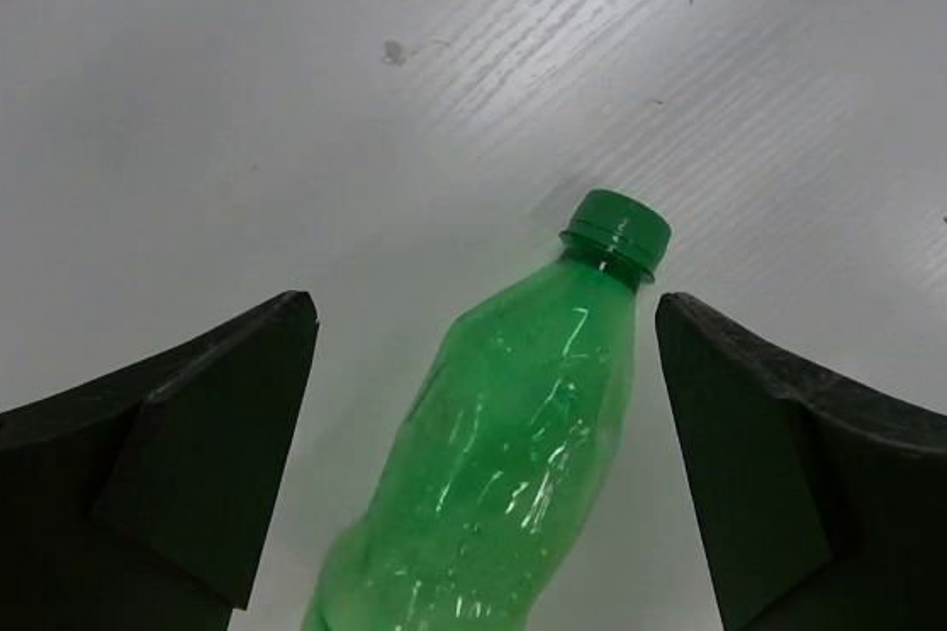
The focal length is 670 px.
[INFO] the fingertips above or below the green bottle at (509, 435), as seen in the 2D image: above
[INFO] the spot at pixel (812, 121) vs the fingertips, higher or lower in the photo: higher
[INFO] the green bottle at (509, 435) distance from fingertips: 1.8 inches
